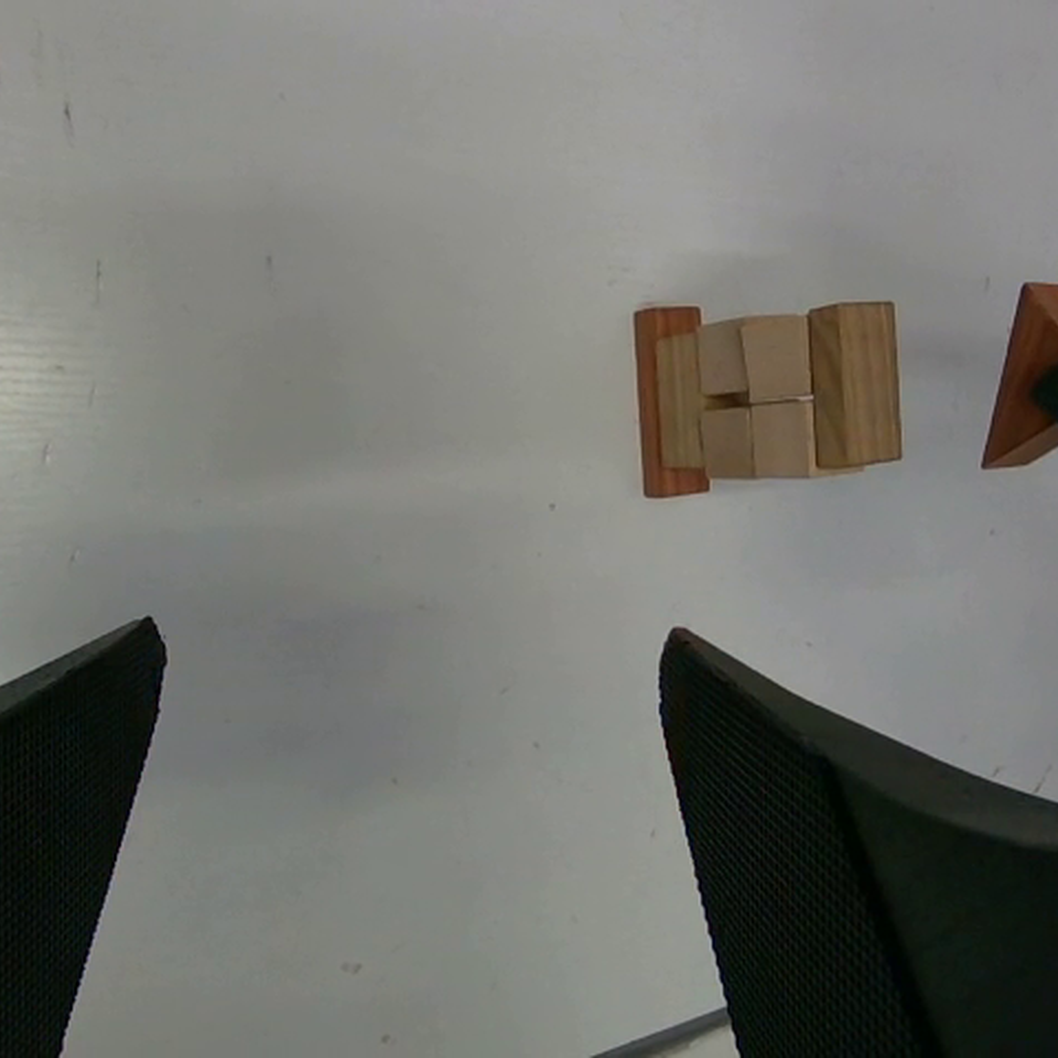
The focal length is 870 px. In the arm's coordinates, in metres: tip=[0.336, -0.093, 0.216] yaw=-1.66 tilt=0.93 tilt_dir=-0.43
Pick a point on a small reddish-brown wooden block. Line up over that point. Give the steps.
Small reddish-brown wooden block: at (1056, 329)
Spot straight below the gripper: (212, 564)
Gap right in the image ≈ 0.223 m
Gap up in the image ≈ 0.080 m
Image right, in the arm's axes = (cos(yaw), sin(yaw)) = (cos(-1.66), sin(-1.66)) = (-0.089, -0.996)
Image up, in the arm's axes = (-sin(yaw), cos(yaw)) = (0.996, -0.089)
Move = gap right × image right + gap up × image up = 0.223 × (-0.089, -0.996) + 0.080 × (0.996, -0.089) = (0.060, -0.229) m
Target = tip + move = (0.336, -0.093) + (0.060, -0.229) = (0.396, -0.322) m
Distance to move = √(0.060² + (-0.229)²) = 0.237 m
Already lined up (within 0.02 m)? 0.237 ≥ 0.02, so no
